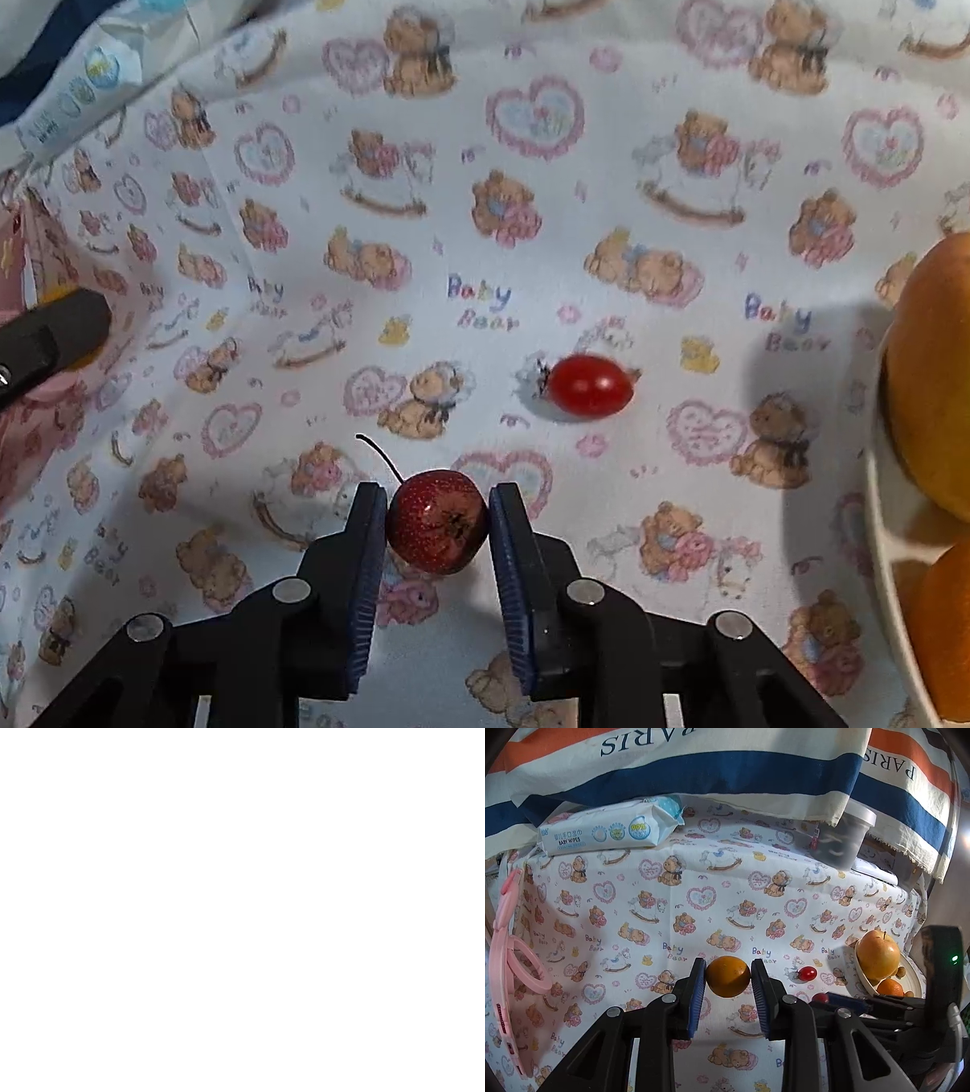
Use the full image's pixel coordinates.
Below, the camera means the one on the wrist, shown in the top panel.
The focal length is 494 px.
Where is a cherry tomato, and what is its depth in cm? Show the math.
Position in the image: (590, 384)
Edge pixels: (541, 387), (633, 387)
Size in pixels = 633 - 541 = 92 px
True size ≈ 3.1 cm
Distance from the camera = focal length × true size / size in pixels = 494 × 3.1 / 92 = 16.6 cm
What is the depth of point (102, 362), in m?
0.328
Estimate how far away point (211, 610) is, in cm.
15.6
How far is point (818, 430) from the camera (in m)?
0.132
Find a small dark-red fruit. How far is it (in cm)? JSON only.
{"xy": [438, 532], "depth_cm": 11.2}
